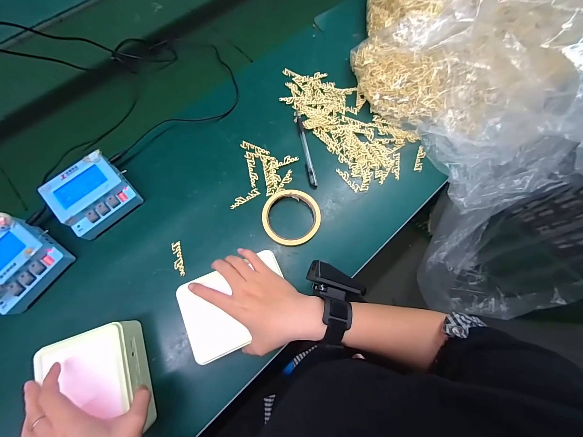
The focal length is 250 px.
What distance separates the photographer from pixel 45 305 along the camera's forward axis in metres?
0.374

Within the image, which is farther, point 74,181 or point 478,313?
point 478,313

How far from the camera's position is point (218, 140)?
465 mm

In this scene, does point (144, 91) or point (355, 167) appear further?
point (144, 91)

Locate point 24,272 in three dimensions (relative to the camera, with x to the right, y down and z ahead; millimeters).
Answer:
(-373, 75, 352)

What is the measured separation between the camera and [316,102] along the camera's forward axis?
1.617 ft

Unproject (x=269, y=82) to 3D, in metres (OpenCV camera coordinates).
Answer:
(-0.045, -0.276, 0.513)

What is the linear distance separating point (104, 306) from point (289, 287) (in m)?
0.297

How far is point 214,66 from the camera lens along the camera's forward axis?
0.536 meters

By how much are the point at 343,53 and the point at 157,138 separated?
16.53 inches

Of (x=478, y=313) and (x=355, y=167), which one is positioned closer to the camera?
(x=355, y=167)

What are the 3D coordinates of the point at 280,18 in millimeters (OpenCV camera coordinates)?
(-24, -451, 570)

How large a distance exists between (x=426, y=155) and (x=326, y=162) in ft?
0.610

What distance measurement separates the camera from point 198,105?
50.0cm

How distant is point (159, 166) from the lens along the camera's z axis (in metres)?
0.443

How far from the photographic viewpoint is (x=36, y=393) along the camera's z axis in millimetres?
279

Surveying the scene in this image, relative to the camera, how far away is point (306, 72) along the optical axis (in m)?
0.521

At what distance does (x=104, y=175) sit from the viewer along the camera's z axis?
39.3cm

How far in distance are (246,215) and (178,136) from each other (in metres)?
0.199

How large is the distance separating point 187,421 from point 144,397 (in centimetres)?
7.9

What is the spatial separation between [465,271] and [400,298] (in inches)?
14.56

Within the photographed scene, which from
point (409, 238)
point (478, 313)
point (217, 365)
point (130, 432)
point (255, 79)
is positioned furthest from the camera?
point (409, 238)

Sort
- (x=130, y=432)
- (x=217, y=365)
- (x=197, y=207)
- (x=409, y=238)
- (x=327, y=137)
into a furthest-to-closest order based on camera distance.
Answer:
1. (x=409, y=238)
2. (x=327, y=137)
3. (x=197, y=207)
4. (x=217, y=365)
5. (x=130, y=432)
